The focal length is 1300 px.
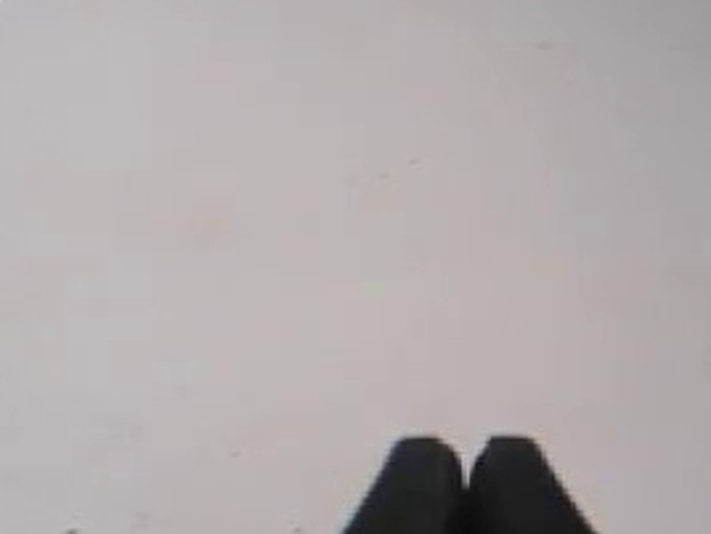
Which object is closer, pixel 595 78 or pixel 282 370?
pixel 282 370

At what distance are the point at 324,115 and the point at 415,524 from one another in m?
0.458

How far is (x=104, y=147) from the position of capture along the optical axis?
54.9 cm

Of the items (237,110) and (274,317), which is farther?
(237,110)

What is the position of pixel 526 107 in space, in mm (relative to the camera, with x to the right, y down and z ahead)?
(70, -65, 532)

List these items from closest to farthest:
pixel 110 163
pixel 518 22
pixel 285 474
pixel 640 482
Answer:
1. pixel 640 482
2. pixel 285 474
3. pixel 110 163
4. pixel 518 22

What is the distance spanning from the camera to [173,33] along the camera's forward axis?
0.631m

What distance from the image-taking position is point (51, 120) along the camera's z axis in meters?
0.574

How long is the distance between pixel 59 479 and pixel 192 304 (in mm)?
84

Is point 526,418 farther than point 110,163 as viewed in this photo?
No

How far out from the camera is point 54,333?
1.480 feet

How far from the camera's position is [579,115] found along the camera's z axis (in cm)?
52.1

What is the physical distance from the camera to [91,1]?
675mm

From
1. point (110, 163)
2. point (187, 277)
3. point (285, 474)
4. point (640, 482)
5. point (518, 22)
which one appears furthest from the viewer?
point (518, 22)

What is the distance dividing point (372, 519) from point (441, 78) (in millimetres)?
476

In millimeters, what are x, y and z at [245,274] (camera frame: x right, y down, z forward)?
(-38, 3, 463)

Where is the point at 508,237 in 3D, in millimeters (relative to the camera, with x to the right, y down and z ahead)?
(54, -10, 461)

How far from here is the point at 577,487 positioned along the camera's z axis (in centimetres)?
36.0

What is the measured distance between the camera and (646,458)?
0.364 metres

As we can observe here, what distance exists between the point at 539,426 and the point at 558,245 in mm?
91

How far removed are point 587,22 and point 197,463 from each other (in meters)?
0.300

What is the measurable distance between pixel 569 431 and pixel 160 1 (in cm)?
37.5

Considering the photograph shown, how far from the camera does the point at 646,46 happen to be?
1.841ft
